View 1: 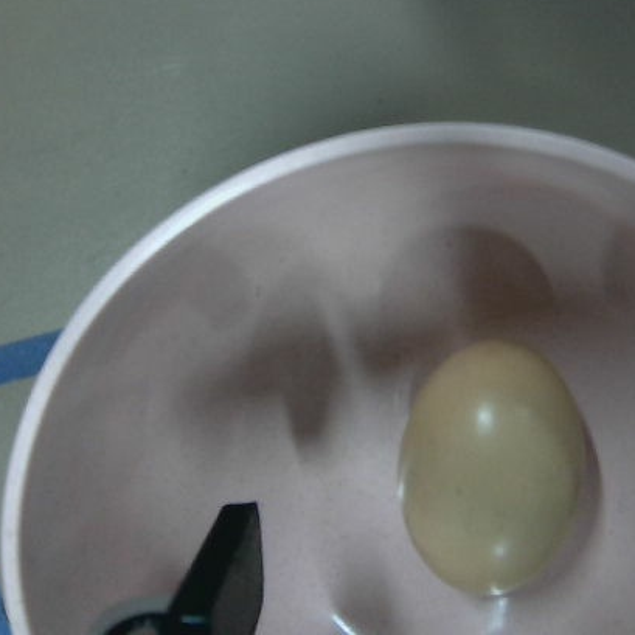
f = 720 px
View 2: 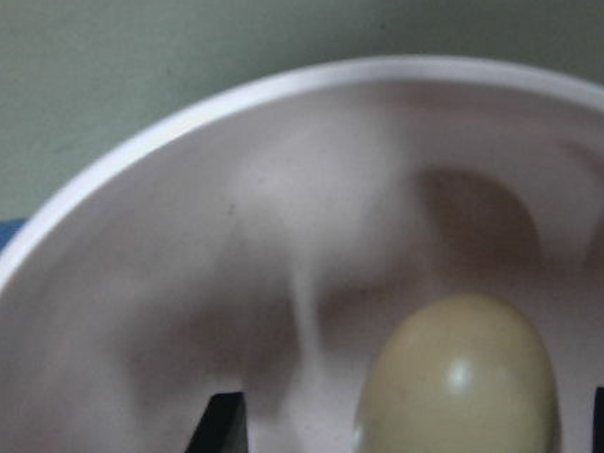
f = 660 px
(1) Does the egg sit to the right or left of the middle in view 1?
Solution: right
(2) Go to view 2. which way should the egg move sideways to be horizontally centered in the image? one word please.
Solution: left
